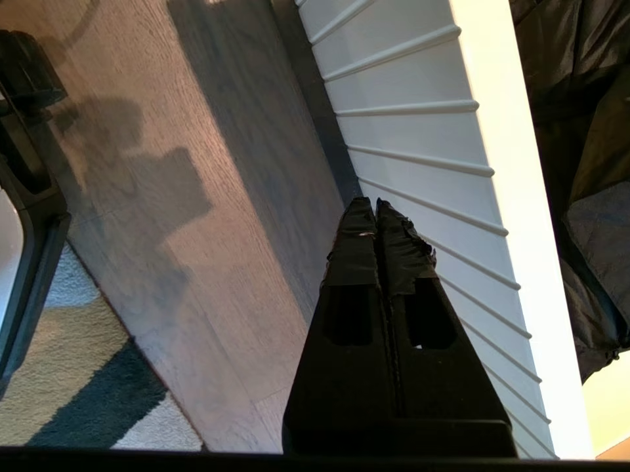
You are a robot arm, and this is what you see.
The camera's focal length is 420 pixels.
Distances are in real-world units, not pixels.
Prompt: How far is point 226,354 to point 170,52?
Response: Around 375 mm

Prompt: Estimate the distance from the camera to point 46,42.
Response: Around 438 mm

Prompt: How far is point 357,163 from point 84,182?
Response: Around 358 mm

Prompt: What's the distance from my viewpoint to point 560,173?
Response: Around 195 mm

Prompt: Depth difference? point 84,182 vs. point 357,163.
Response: Around 222 mm

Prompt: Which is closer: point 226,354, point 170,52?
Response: Point 170,52

